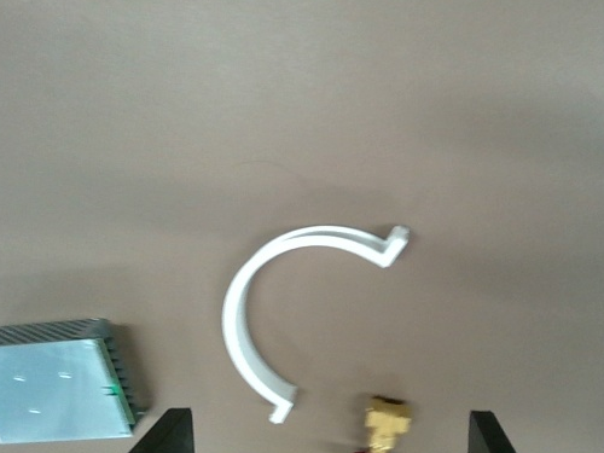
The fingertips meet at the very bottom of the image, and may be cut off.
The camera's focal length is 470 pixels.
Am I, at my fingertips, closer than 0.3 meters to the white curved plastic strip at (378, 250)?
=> Yes
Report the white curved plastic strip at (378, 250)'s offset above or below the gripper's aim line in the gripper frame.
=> Up by 0.052 meters
